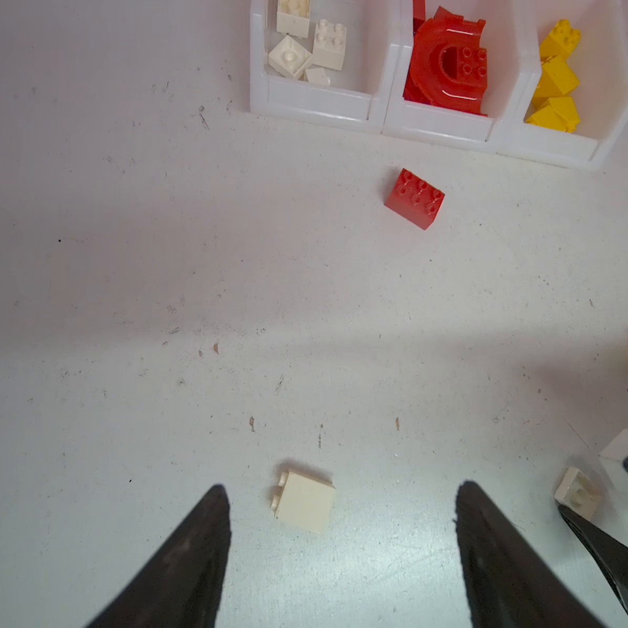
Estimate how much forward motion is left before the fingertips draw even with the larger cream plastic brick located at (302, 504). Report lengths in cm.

10.9 centimetres

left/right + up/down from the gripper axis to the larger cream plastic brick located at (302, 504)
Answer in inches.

left by 1.0 inches / down by 6.0 inches

